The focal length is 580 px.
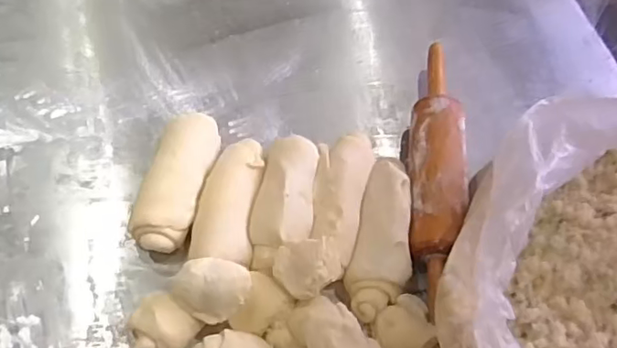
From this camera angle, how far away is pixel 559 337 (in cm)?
41.0

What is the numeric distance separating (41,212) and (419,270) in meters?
0.35

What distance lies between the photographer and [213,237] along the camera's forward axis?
1.613 ft

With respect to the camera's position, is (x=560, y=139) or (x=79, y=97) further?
(x=79, y=97)

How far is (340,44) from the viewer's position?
0.68m

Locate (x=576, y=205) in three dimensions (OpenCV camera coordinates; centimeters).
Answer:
(23.0, 2.7, 49.5)

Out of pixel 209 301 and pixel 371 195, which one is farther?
pixel 371 195

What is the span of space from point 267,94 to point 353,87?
10.0cm

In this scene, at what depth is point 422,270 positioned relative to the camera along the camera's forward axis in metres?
0.51

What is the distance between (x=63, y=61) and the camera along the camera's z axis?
0.62 metres

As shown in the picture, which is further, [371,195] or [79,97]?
[79,97]

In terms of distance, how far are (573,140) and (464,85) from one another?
0.816 ft

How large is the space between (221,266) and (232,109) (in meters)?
0.21

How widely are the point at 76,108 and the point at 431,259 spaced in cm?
38.6

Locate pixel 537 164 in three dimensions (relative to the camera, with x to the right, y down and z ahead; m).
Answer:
(0.164, -0.007, 0.412)

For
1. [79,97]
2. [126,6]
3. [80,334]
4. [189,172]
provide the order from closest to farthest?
[80,334] → [189,172] → [79,97] → [126,6]

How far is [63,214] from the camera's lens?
53.1cm

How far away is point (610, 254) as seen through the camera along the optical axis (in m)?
0.45

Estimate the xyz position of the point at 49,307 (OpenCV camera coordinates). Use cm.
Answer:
(-21.7, 11.2, 48.5)

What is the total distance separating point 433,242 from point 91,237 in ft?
1.00

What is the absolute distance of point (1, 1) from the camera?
66.4 centimetres

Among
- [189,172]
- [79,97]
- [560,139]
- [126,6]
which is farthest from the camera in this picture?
[126,6]

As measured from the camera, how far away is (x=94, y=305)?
0.49m
